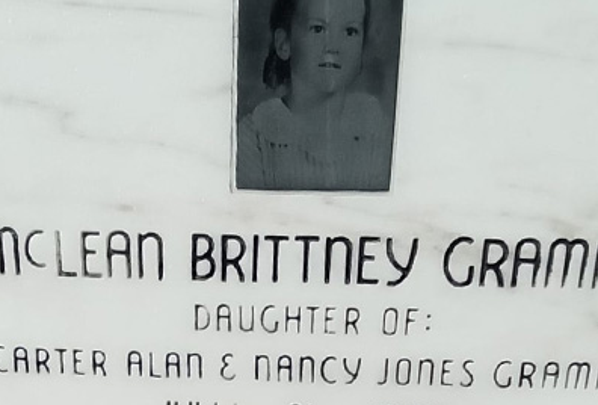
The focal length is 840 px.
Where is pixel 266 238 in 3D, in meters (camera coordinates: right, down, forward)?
(-0.07, 0.08, 1.87)

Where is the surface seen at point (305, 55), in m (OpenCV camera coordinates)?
(0.01, -0.31, 1.75)

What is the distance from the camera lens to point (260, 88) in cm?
175

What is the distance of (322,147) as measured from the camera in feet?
5.88

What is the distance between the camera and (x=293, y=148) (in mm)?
1794

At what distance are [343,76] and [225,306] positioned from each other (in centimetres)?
59

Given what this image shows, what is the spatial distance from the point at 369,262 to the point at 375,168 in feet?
0.71

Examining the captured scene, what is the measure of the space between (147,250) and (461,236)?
70 cm

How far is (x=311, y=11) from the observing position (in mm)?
1726

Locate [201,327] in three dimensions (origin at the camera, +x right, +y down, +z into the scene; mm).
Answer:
(-221, 283, 1932)

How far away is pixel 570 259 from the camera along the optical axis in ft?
6.10

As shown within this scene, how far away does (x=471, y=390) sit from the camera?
196 centimetres

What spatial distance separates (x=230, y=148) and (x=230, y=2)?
307 mm

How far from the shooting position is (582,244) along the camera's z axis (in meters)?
1.85

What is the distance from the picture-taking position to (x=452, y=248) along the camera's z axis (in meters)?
1.86

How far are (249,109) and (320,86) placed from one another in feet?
0.51

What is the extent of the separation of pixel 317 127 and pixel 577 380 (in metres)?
0.85

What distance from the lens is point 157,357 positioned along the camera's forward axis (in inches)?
77.1
